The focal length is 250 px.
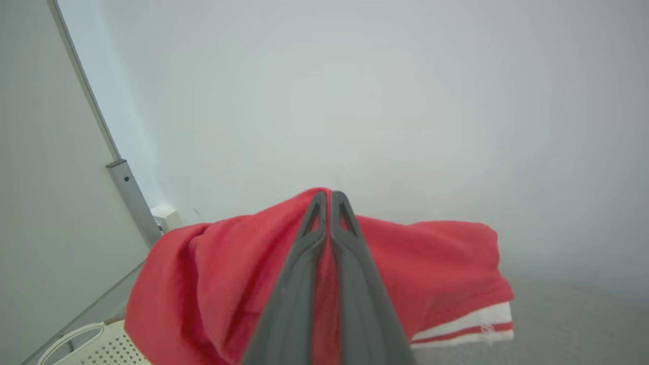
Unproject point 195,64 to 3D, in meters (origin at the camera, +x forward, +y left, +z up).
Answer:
(0.486, 0.260, 0.262)

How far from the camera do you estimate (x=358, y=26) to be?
0.352 metres

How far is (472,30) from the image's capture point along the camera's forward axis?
11.95 inches

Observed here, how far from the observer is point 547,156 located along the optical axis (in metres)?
0.327

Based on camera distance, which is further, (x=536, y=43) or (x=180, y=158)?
(x=180, y=158)

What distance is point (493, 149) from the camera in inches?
13.77

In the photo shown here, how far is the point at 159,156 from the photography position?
25.66 inches

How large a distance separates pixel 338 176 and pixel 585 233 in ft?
1.298

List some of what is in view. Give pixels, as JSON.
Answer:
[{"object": "red cloth", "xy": [435, 258]}]

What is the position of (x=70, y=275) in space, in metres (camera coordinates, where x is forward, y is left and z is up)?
(0.526, 0.579, -0.186)

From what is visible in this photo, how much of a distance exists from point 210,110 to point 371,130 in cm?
35.1

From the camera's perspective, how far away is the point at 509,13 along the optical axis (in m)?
0.282

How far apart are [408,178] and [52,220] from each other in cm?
72.2

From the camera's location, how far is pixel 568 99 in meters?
0.293

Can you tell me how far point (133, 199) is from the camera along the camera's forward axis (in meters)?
0.622

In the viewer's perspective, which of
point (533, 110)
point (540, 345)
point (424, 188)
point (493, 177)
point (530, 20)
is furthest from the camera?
point (424, 188)

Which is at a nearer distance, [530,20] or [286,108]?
[530,20]

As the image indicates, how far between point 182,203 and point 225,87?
0.389 metres
